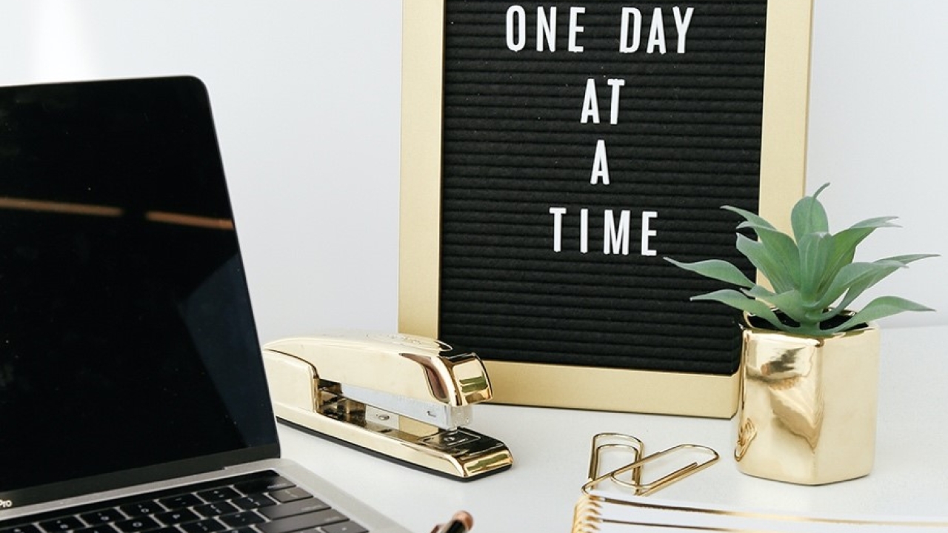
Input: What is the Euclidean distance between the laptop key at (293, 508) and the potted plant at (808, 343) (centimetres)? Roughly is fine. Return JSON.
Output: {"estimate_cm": 29}
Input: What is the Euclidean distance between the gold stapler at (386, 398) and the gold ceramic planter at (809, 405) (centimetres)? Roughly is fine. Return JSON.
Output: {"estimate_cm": 23}
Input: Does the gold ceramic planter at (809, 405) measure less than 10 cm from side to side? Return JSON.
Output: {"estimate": true}
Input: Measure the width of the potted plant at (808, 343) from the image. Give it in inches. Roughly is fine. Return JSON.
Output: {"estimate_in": 6}
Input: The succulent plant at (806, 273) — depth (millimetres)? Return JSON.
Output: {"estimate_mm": 887}
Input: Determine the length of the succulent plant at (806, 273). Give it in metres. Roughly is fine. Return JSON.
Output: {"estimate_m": 0.14}
